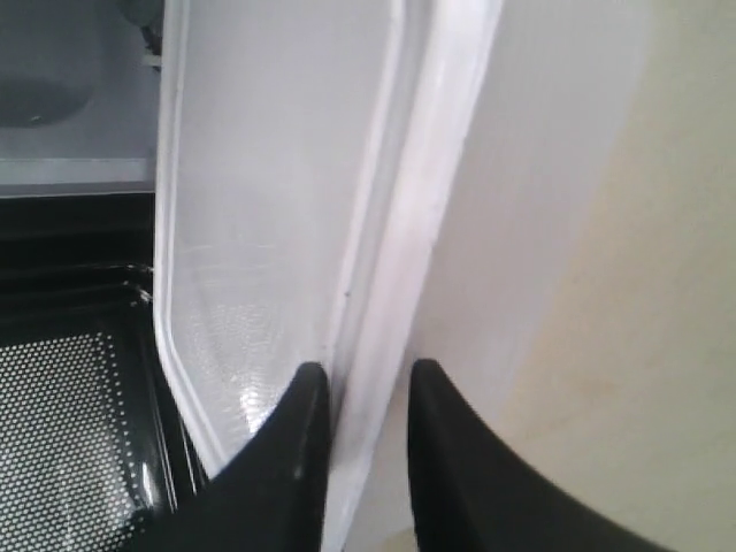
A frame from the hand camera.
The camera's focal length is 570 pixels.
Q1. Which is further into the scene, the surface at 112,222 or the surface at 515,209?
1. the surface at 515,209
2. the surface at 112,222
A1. 2.

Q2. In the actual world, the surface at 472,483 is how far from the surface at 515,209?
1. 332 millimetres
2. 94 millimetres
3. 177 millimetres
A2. 2.

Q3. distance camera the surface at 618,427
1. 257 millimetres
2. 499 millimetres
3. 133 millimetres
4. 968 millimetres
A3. 3.

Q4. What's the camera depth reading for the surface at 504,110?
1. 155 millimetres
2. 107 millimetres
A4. 1.

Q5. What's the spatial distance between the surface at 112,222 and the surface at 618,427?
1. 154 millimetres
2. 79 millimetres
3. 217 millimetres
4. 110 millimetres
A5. 3.

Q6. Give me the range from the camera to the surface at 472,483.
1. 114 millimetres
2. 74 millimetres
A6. 2.

